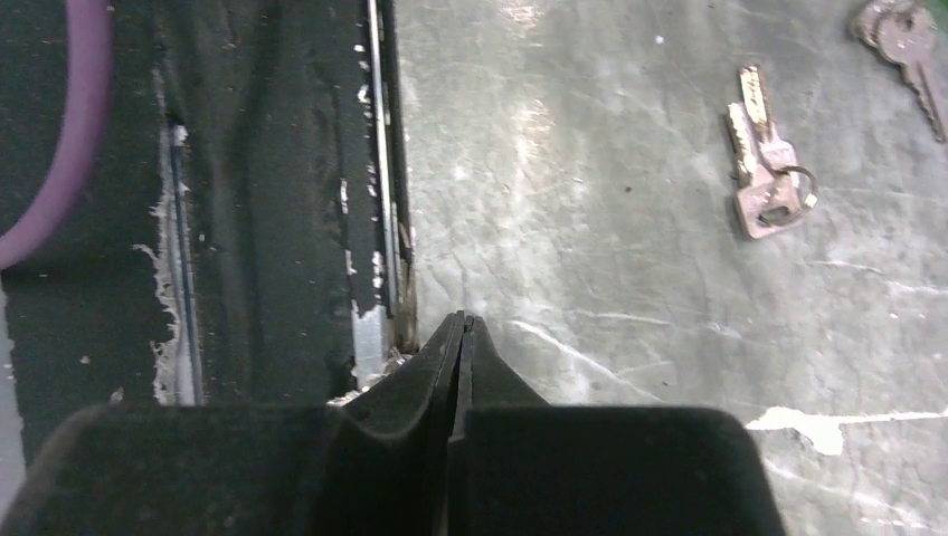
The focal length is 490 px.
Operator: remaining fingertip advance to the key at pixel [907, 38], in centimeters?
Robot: 6.5 cm
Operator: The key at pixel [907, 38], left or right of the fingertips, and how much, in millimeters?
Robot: Right: 134 mm
